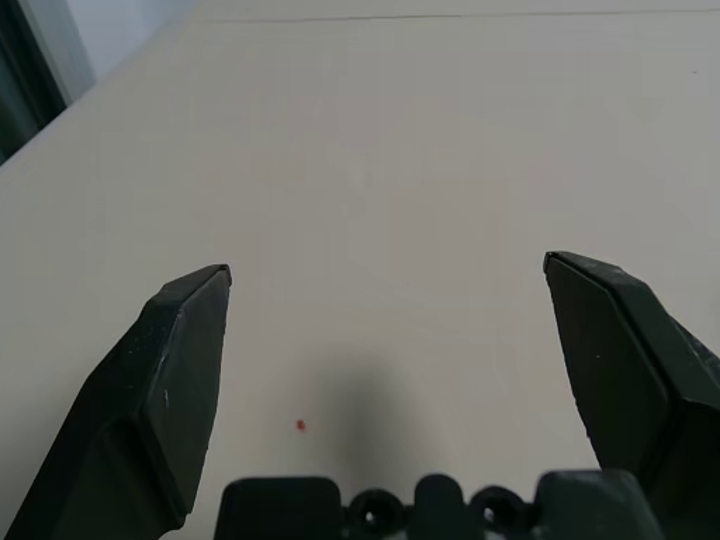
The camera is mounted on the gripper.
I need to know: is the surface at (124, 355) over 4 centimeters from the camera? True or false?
true
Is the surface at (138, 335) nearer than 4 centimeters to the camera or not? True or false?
false
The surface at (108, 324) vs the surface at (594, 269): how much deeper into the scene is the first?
around 10.0 centimeters
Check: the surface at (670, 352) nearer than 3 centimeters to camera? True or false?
false
